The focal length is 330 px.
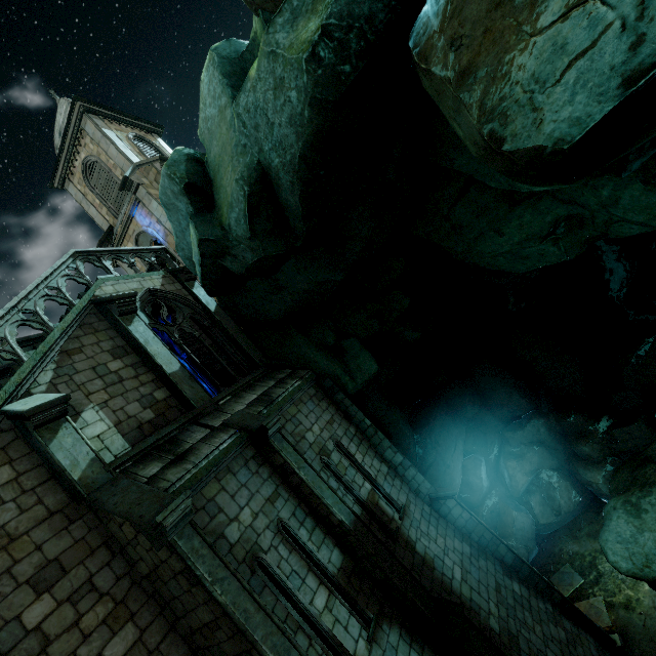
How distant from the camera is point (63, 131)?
20.2m

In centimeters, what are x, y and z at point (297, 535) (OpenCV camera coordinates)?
(-71, 488, 772)

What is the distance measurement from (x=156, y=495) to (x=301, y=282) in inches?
229

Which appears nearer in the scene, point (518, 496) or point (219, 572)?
point (219, 572)

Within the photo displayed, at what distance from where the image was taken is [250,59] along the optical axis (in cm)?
689

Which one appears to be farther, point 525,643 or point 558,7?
point 525,643

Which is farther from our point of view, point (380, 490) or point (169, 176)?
point (380, 490)

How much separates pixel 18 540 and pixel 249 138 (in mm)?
8413

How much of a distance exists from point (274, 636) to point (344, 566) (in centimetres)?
271

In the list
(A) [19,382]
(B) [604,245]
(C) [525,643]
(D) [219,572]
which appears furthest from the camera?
(B) [604,245]

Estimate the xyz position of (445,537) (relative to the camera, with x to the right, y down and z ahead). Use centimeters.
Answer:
(384, 686, 1073)

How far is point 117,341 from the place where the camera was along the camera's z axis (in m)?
9.35

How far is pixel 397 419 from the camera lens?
1320 centimetres

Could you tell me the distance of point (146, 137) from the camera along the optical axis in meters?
20.7

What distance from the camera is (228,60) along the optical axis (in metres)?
6.96

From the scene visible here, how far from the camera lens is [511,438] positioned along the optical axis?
17.9m

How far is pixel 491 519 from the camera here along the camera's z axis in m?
17.0

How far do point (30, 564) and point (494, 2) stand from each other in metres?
10.2

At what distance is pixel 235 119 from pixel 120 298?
233 inches

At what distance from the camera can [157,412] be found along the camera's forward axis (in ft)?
28.5

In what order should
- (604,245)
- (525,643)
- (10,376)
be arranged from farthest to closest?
(604,245), (525,643), (10,376)

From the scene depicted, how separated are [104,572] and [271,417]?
420cm

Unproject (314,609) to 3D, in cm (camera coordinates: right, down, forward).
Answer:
(-29, 587, 684)
